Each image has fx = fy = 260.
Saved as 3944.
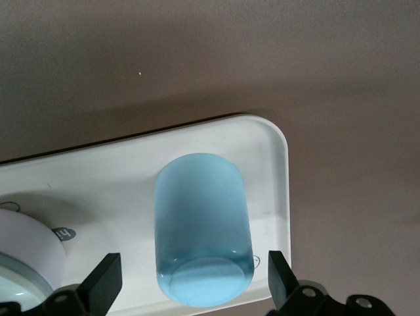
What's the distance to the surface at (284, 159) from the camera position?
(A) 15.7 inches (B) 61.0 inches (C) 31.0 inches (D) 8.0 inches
(D)
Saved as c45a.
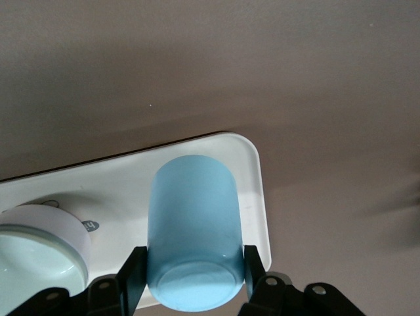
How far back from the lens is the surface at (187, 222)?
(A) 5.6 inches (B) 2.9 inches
(A)
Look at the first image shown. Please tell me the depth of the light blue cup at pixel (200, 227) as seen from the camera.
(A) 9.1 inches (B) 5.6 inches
(B)
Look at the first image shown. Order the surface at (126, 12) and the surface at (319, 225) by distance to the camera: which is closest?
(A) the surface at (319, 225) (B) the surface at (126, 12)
(B)
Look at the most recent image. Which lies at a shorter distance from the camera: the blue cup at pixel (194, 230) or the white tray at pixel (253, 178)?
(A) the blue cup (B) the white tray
(A)
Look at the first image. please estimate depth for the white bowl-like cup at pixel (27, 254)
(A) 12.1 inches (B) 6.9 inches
(B)
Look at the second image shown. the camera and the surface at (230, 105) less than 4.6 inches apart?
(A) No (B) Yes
(A)
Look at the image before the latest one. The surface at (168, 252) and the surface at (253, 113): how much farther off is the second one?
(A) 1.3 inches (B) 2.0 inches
(B)
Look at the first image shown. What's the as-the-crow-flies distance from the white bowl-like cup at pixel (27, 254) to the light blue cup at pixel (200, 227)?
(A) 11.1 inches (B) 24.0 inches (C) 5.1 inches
(C)
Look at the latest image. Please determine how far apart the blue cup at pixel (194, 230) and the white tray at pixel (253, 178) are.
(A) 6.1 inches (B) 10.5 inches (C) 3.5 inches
(A)
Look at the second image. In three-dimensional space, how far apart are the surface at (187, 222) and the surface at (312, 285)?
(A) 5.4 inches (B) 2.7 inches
(B)
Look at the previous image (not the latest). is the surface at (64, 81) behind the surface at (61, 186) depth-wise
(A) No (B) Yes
(A)
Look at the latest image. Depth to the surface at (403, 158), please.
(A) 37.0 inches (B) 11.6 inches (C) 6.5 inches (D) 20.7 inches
(B)
